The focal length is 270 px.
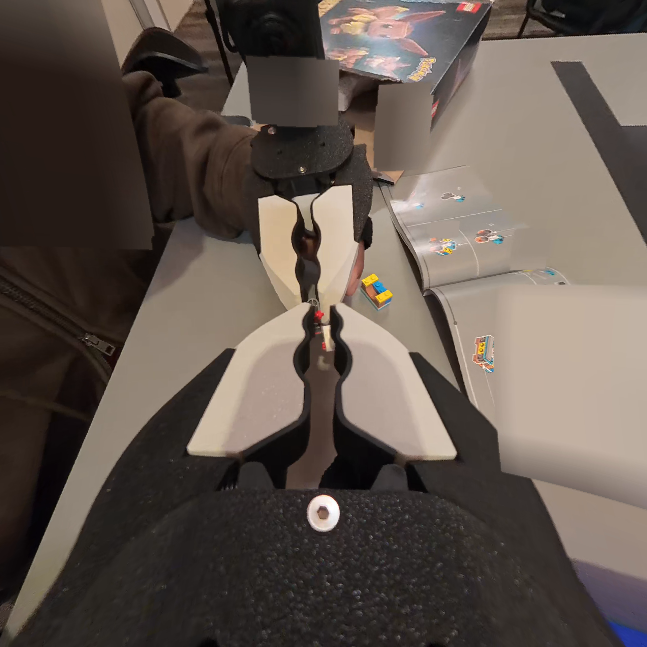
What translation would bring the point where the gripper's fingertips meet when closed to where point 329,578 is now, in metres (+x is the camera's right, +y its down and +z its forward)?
(0.001, 0.048, -0.102)

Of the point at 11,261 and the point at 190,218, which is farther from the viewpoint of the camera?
the point at 190,218

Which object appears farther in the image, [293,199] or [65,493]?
[65,493]

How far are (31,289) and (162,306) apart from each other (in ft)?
0.341

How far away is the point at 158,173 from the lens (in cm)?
31.9

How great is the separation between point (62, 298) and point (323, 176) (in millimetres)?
266

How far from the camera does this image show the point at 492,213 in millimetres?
316

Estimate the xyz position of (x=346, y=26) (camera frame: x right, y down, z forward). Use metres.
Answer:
(0.035, -0.448, 0.410)

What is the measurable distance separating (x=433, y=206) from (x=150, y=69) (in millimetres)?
418

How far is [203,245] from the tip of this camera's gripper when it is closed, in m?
0.270

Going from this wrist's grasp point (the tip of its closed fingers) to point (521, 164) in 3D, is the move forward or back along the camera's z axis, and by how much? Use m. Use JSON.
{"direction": "forward", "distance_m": 0.224}

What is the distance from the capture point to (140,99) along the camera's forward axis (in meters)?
0.308

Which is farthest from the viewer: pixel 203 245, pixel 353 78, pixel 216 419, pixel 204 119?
pixel 353 78

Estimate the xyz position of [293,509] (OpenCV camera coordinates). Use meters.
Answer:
(-0.006, 0.035, 0.050)

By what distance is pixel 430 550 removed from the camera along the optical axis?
4.6 centimetres

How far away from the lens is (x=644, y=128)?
0.382 metres

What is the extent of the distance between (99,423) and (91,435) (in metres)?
0.011

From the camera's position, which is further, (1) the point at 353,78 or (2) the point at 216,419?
(1) the point at 353,78

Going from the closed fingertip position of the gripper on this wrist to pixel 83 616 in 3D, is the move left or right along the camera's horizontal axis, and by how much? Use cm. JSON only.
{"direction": "left", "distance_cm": 3.4}

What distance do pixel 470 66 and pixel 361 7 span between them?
19.9 cm

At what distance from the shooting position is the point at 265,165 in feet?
0.614

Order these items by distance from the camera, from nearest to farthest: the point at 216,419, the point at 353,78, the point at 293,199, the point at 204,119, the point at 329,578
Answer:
1. the point at 329,578
2. the point at 216,419
3. the point at 293,199
4. the point at 204,119
5. the point at 353,78

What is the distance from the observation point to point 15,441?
21.3cm

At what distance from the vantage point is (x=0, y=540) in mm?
207

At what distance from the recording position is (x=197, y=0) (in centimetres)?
283.7

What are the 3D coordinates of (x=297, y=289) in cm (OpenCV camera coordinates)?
(-1.6, -2.1, 16.7)

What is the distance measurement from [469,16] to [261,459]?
0.632 metres
